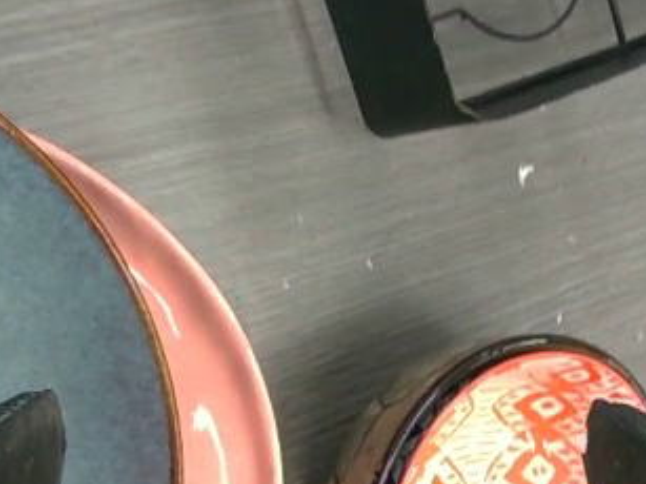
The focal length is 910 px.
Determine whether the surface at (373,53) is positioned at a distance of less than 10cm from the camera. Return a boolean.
False
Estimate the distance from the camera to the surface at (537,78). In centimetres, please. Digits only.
33.9
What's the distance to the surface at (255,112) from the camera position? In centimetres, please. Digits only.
31.0
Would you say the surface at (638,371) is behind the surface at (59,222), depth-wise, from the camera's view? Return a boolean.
True
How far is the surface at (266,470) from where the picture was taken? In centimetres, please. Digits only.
24.4
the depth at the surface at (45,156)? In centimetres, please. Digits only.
20.0
